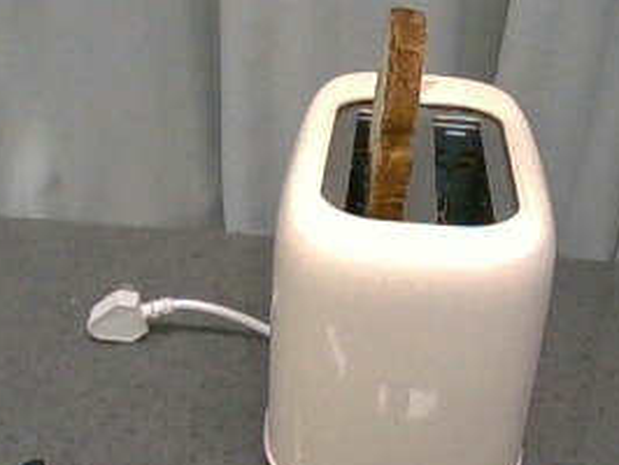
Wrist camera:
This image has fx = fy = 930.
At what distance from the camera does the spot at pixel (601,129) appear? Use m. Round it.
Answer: 0.67 meters
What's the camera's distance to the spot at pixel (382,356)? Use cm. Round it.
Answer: 41 centimeters
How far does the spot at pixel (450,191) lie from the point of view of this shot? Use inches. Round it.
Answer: 22 inches
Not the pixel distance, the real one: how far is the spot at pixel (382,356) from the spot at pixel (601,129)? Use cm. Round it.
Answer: 34 centimeters
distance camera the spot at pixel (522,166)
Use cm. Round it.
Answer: 47 centimeters
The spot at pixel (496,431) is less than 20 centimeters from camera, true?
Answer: no
